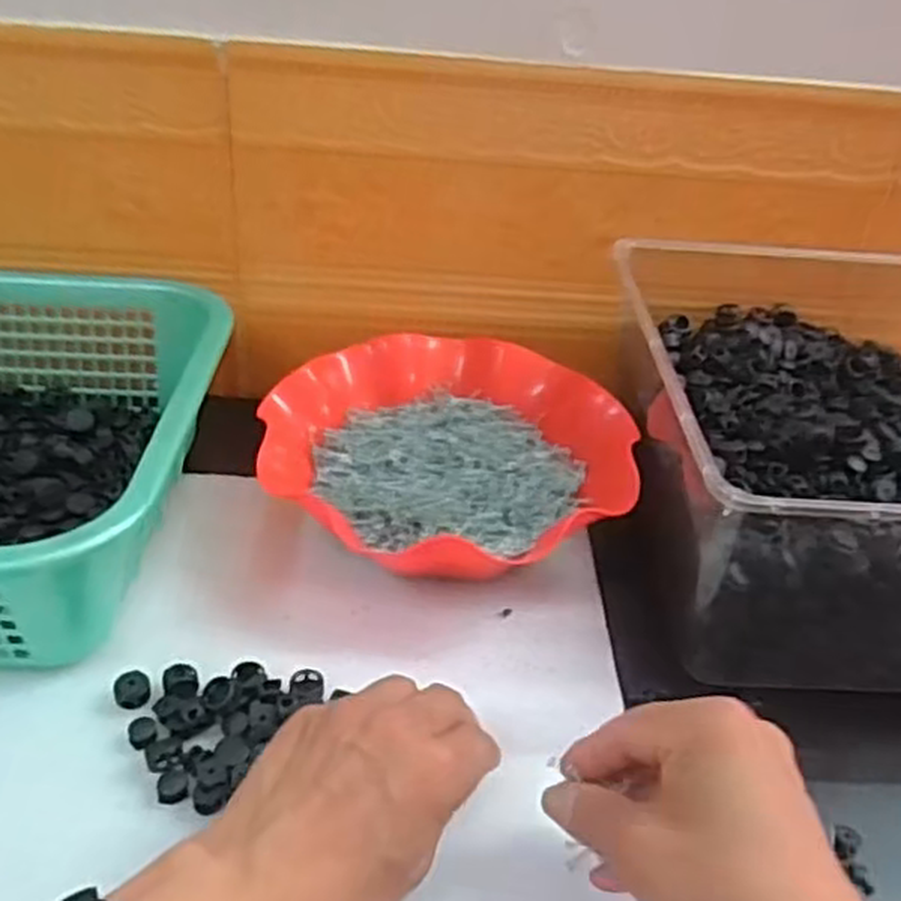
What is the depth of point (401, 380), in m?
0.56
